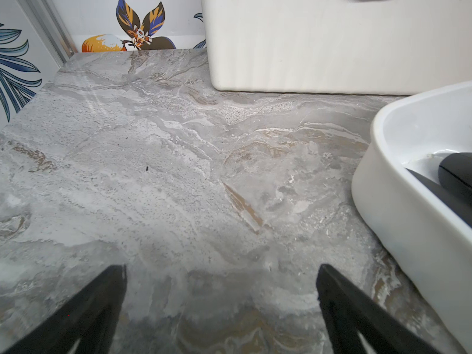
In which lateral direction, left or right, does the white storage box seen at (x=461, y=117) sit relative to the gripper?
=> right
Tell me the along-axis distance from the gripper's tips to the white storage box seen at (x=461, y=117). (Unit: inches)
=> 4
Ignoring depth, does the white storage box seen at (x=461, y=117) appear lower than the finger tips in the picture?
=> no
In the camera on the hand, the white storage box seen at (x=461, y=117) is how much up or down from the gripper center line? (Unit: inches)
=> up by 2
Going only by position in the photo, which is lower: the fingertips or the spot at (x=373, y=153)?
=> the fingertips
